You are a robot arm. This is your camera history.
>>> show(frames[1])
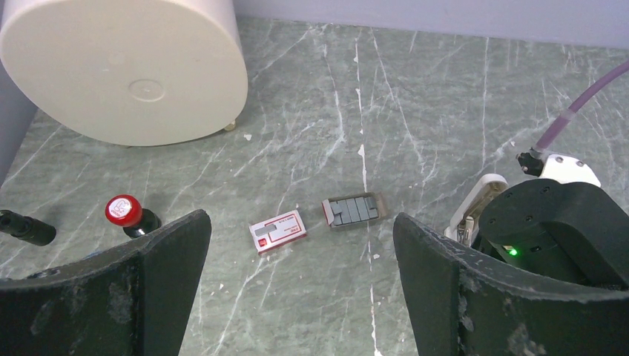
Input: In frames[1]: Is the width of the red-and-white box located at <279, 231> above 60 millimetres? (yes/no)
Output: No.
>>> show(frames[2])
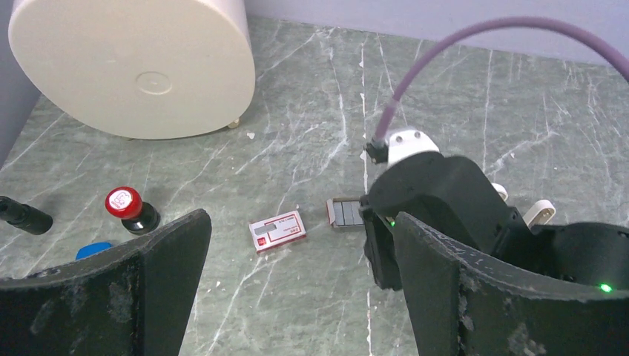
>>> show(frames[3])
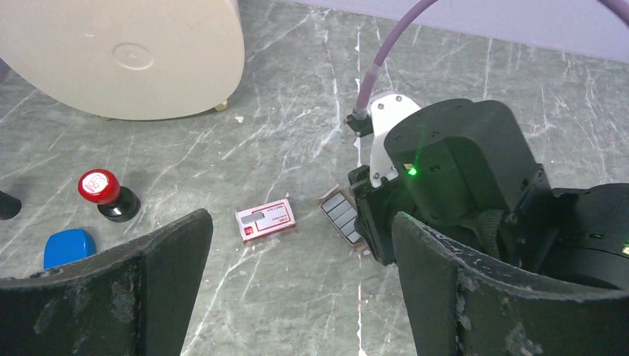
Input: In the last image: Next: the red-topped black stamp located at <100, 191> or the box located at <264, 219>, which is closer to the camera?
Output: The red-topped black stamp.
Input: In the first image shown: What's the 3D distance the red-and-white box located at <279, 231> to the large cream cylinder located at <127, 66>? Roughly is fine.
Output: 253 millimetres.
